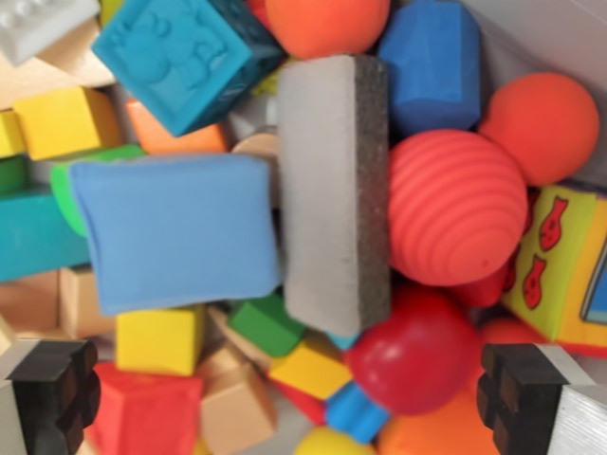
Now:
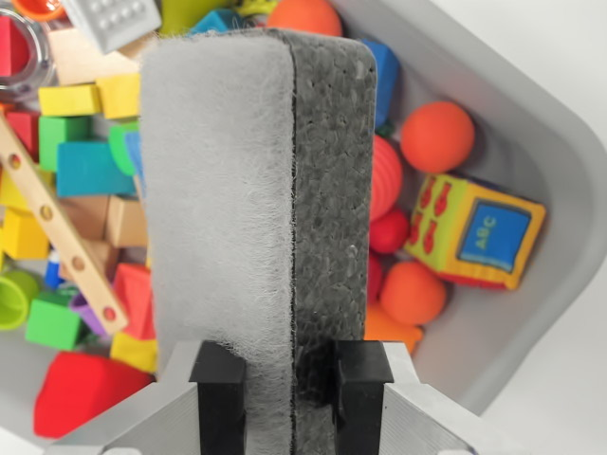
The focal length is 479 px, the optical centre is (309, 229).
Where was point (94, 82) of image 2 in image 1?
[10, 109]
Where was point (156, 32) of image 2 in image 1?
[97, 22]
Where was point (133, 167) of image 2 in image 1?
[81, 229]
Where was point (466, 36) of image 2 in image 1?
out of view
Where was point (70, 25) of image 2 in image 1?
out of view
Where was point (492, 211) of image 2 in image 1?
out of view
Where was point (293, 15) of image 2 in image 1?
out of view
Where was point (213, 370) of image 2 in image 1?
out of view
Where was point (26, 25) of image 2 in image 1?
out of view
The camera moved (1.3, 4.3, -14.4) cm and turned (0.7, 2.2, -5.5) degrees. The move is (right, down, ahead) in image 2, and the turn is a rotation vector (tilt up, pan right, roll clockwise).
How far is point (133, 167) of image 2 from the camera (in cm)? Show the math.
Same point in image 1: (81, 229)
Lens distortion: small
Corrected for the turn = (81, 229) rotated by (-0.7, -2.2, 5.5) degrees = (59, 212)
Disparity in x = 59 - 133 = -74 px
Pixels from centre = 59 - 309 = -250 px
Depth = (focal length * move right - pixels from centre * move ahead) / disparity = (479 * 1.3 - (-250) * (-14.4)) / (-74) = (622.7 - 3600) / (-74) = -2977.3 / (-74) = 40.2 cm
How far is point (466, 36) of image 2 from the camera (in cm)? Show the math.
Same point in image 1: out of view, so can't triangulate
Depth by eye ~ 32.2 cm
